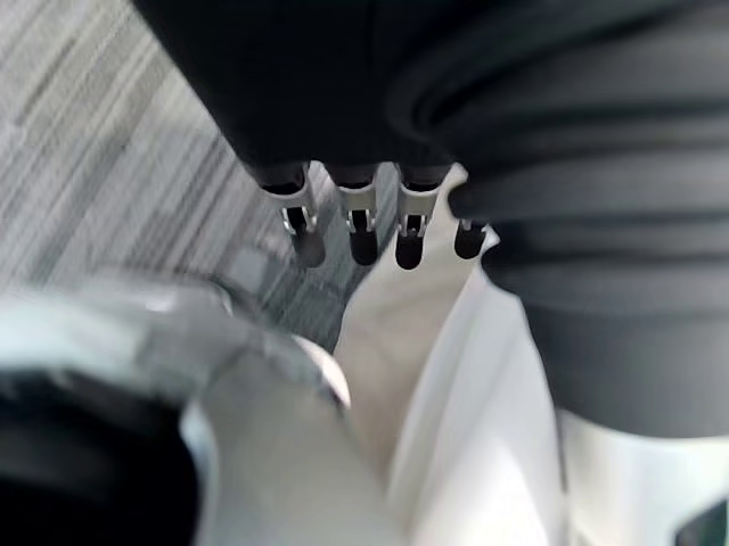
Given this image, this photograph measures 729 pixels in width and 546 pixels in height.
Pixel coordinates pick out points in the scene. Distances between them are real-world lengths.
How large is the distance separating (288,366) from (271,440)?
40 mm

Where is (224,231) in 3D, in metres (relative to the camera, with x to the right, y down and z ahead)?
(-0.232, -0.081, 0.536)

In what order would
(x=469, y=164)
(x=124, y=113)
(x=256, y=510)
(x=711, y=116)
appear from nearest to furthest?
(x=711, y=116) → (x=469, y=164) → (x=256, y=510) → (x=124, y=113)

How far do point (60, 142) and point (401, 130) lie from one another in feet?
2.123

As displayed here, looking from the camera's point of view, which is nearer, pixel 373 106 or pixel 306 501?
pixel 373 106

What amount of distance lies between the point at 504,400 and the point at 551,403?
6.5cm

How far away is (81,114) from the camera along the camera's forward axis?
19.72 inches

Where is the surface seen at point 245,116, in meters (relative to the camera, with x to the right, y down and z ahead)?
(-0.028, -0.037, 0.076)

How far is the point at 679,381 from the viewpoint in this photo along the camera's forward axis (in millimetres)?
67

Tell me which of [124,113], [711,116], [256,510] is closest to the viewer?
[711,116]

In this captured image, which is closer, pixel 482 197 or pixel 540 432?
pixel 482 197

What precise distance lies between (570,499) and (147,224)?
59.3 cm

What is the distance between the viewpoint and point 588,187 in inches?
2.14

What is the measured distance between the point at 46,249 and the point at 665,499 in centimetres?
69.1

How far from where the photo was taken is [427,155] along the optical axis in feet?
0.286

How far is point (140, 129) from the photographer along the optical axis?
515 millimetres

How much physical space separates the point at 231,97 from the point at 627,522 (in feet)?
0.523

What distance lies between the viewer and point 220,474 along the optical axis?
0.385 feet

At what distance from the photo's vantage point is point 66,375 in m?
0.141

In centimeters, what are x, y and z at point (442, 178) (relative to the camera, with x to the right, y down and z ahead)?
(2.6, -4.1, 13.3)

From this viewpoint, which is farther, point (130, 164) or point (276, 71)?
point (130, 164)

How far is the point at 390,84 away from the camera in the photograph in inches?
2.44

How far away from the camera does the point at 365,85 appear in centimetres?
6.4
